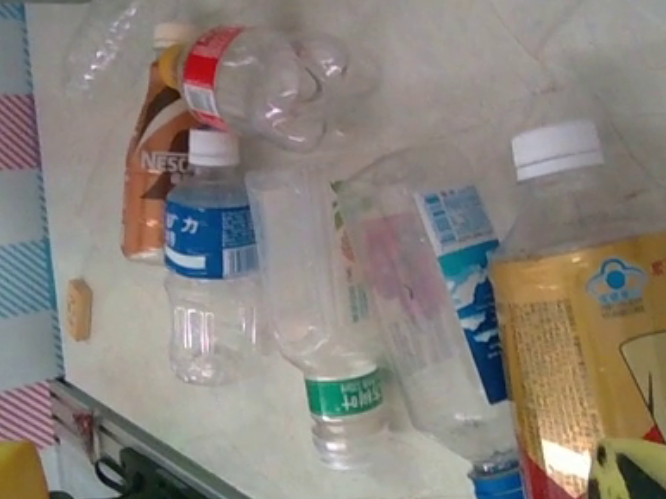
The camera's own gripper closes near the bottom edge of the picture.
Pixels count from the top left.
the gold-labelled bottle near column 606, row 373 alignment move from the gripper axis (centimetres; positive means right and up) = (+9.3, -6.5)
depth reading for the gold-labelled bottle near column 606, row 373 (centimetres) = 21.3
